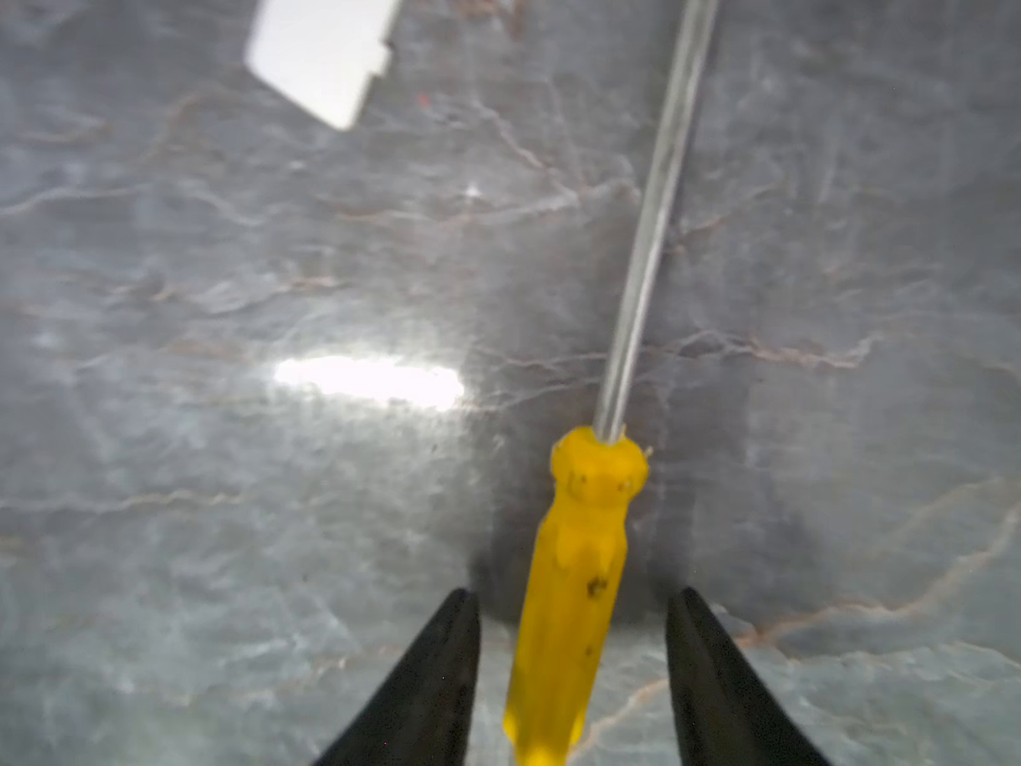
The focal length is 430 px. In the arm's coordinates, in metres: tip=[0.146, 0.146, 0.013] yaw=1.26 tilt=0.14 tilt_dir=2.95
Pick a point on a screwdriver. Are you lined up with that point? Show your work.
Screwdriver: at (597, 464)
Where the gripper would land: (571, 617)
Error right in the image ≈ 0.004 m
Error up in the image ≈ 0.040 m
Image right, in the arm's axes = (cos(yaw), sin(yaw)) = (cos(1.26), sin(1.26)) = (0.306, 0.952)
Image up, in the arm's axes = (-sin(yaw), cos(yaw)) = (-0.952, 0.306)
Move = error right × image right + error up × image up = 0.004 × (0.306, 0.952) + 0.040 × (-0.952, 0.306) = (-0.037, 0.016) m
Target = tip + move = (0.146, 0.146) + (-0.037, 0.016) = (0.109, 0.162) m
Distance to move = √((-0.037)² + 0.016²) = 0.040 m
Lined up (within 0.02 m)? 0.040 ≥ 0.02, so no
